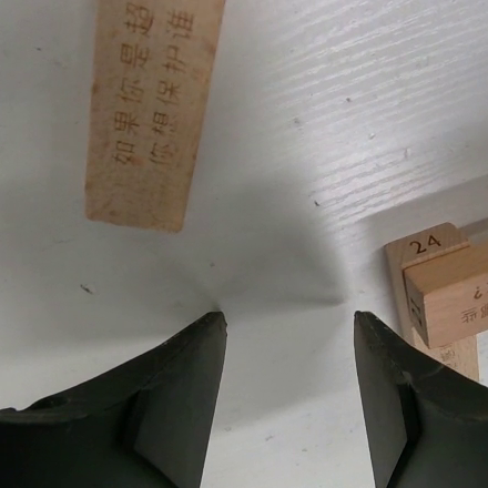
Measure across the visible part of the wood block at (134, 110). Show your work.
Physical size ≈ 2.4 cm
Edges: (91, 107), (203, 116)
Size in pixels = √((203 - 91)² + (116 - 107)²) = 112 px
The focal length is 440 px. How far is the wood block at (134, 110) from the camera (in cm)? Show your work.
Distance from the camera = focal length · physical size / size in pixels = 440 · 2.4 / 112 = 9.4 cm
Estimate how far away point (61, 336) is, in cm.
14.0
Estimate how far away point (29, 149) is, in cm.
10.9
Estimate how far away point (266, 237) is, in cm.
13.7
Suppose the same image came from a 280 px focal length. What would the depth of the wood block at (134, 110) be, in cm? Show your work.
Distance from the camera = focal length · physical size / size in pixels = 280 · 2.4 / 112 = 6.0 cm
